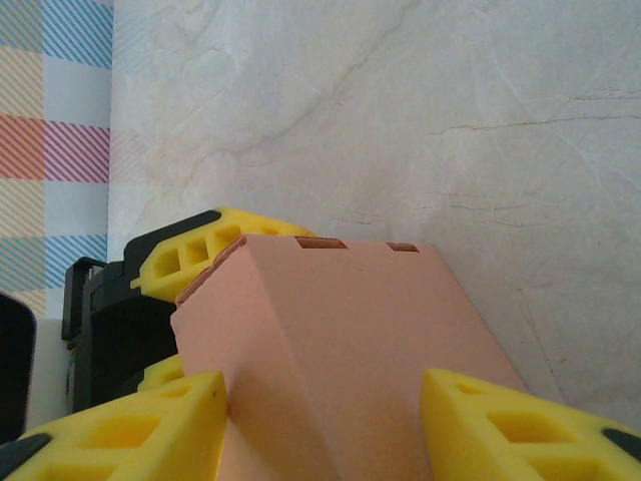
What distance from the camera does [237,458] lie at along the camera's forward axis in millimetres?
88

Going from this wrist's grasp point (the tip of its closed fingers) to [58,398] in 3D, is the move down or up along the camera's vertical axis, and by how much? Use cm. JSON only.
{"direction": "down", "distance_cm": 2.0}

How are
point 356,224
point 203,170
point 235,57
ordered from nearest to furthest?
point 356,224 → point 235,57 → point 203,170

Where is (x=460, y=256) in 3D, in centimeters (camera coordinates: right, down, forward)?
(5.9, 0.6, 16.2)

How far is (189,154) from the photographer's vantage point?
35.9 centimetres

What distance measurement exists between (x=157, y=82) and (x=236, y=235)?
0.345 meters

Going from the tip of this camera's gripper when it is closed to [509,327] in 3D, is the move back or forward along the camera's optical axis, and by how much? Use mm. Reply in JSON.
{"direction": "forward", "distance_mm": 55}

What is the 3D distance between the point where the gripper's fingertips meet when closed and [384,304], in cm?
3.2

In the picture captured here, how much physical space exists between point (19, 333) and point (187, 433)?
7.8cm

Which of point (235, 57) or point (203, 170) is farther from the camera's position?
point (203, 170)

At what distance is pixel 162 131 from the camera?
410 millimetres

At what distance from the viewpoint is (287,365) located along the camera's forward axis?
8.3cm

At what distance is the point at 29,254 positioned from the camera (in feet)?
1.950

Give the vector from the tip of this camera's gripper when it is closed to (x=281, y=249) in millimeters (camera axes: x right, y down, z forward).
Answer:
(-10, -33, 10)

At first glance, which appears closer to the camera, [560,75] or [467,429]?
[467,429]

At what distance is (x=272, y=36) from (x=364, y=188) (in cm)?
13.0

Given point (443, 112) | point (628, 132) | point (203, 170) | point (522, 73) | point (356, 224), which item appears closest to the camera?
point (628, 132)

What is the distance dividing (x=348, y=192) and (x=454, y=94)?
0.071 metres

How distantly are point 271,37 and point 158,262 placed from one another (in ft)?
0.600

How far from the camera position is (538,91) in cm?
13.7

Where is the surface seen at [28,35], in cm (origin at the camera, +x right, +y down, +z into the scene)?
(-38.8, -27.9, 52.7)

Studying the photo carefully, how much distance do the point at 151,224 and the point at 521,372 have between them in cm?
40.7

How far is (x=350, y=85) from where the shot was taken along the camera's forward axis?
8.06 inches

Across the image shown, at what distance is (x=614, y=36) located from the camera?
120 mm

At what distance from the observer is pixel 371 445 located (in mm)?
78

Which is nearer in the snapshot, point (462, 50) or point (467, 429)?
point (467, 429)

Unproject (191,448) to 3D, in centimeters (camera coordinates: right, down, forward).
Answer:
(-2.3, 3.8, 7.2)
